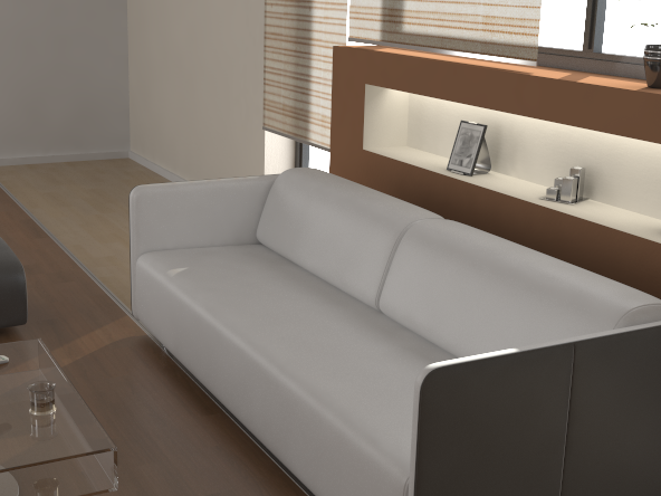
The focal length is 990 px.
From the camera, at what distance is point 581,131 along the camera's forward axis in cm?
382

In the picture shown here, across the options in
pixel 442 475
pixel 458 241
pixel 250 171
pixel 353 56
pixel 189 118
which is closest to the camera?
pixel 442 475

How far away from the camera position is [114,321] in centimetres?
448

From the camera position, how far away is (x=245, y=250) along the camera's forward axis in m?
4.31

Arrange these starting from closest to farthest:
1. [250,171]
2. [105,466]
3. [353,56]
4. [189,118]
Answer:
[105,466] < [353,56] < [250,171] < [189,118]

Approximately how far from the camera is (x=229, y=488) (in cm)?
306

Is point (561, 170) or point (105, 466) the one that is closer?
point (105, 466)

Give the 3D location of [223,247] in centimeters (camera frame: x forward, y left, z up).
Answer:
(435, 47, 0)

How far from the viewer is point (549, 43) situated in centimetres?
406

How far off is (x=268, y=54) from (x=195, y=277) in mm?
2296

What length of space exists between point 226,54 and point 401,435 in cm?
426

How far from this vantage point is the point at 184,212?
4271 millimetres

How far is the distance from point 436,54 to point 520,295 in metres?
1.90

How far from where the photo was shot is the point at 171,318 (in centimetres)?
384

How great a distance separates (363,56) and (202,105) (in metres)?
2.38

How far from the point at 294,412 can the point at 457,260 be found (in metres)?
0.75

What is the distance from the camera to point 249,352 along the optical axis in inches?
126

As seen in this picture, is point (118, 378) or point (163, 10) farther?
point (163, 10)

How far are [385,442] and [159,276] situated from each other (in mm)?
1668

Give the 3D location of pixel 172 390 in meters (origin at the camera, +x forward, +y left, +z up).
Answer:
(3.76, 0.60, -0.54)

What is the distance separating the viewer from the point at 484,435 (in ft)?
7.99

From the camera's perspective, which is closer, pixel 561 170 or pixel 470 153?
pixel 561 170

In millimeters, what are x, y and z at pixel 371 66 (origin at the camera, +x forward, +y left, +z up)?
(4638, -191, 851)
